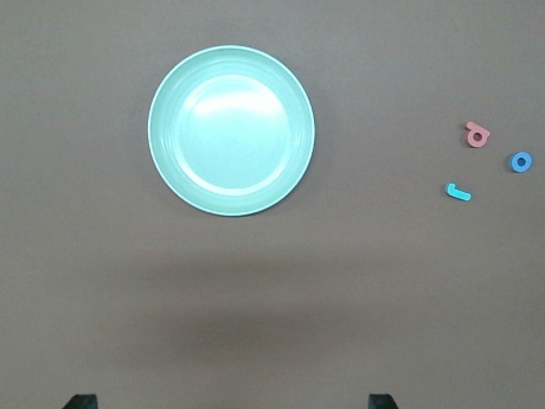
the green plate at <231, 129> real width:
20 centimeters.
